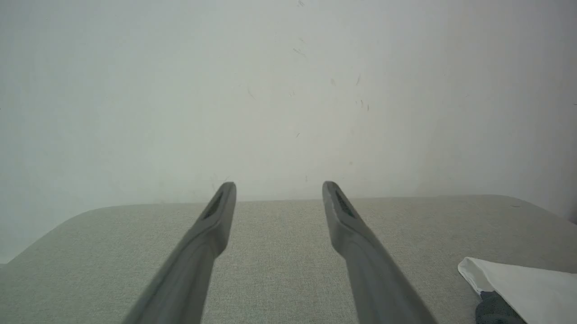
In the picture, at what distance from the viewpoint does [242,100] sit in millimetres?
536

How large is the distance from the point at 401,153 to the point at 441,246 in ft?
1.077

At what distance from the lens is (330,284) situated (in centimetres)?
27.0

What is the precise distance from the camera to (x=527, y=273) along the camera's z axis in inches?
10.48

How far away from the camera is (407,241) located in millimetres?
341

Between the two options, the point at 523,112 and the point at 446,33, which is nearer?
the point at 446,33

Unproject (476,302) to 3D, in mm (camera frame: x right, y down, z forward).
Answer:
(221, 171, 244)

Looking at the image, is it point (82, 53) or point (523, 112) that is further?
point (523, 112)

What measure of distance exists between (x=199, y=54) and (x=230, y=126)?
0.175m

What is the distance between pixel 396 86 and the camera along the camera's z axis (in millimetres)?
546

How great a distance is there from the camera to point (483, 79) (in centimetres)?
55.1

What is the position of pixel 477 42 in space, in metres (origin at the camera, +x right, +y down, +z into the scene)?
(0.464, -0.275, 0.516)

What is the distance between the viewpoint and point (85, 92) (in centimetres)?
50.7

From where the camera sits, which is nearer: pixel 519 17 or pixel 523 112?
pixel 519 17

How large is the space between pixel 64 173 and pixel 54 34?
1.152ft

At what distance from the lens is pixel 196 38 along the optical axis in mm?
481

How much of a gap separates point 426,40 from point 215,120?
1.773 ft

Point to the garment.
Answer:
[527, 287]
